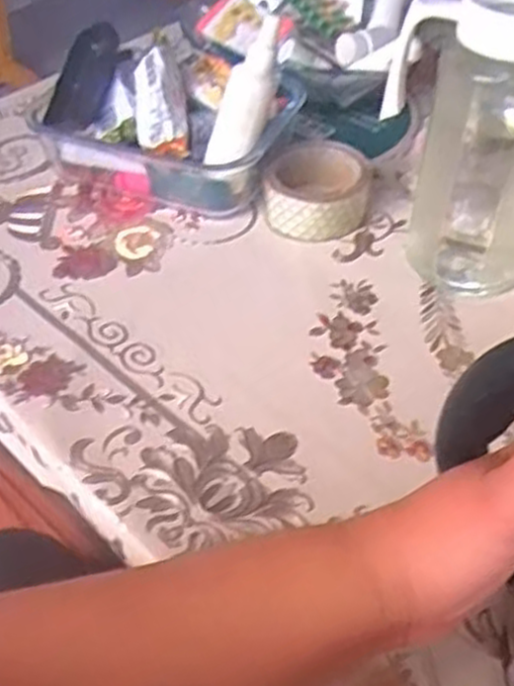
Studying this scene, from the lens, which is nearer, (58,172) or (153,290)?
(153,290)

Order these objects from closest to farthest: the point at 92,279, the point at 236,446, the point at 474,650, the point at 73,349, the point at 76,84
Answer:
the point at 474,650, the point at 236,446, the point at 73,349, the point at 92,279, the point at 76,84

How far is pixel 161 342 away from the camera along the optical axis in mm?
545

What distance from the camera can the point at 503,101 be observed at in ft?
1.715

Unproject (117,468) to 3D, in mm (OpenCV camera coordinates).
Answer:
(-85, 76, 469)

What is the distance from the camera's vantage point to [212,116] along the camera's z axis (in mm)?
637

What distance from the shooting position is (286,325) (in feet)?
1.814

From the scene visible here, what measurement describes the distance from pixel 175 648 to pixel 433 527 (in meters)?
0.108

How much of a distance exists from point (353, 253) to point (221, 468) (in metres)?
0.227

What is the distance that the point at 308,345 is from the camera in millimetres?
543

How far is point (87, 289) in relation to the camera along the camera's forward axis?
583 millimetres

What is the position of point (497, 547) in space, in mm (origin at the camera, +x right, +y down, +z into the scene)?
(89, 75, 298)

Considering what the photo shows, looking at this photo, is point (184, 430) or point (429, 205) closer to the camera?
point (184, 430)

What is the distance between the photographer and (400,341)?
54.8cm

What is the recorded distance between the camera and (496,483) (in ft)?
0.992

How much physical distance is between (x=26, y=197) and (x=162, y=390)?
0.858 ft

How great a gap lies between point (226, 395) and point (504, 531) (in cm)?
24.5

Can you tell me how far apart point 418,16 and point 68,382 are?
1.062 feet

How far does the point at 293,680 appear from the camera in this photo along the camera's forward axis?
1.004ft

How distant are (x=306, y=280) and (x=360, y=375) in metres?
0.095

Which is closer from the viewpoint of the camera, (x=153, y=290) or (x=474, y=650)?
(x=474, y=650)

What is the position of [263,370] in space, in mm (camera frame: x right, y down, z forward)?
(4, 18, 527)

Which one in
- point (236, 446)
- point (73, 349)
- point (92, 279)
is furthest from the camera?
point (92, 279)
